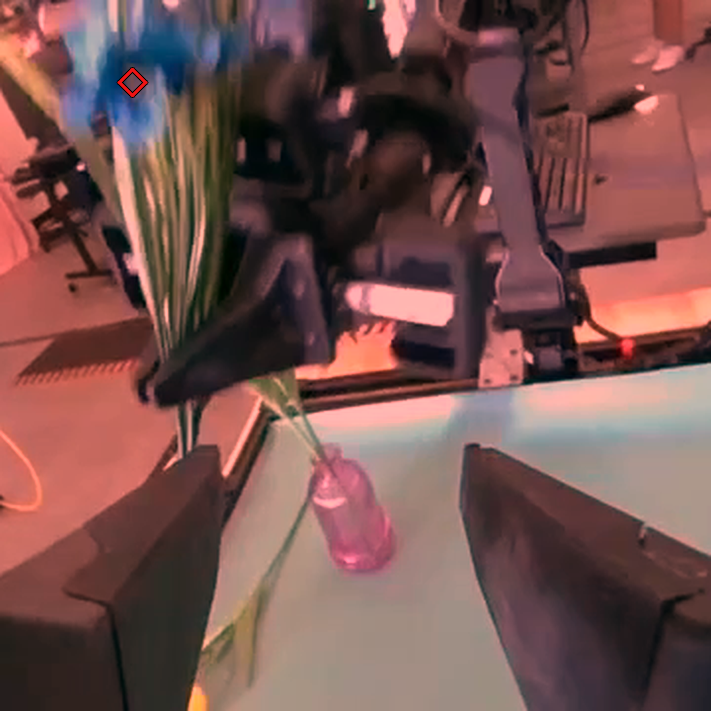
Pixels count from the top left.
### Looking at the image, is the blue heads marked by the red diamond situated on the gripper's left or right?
left

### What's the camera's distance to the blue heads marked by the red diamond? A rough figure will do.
0.18 meters

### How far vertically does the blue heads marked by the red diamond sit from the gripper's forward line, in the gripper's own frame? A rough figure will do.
up by 0.07 meters

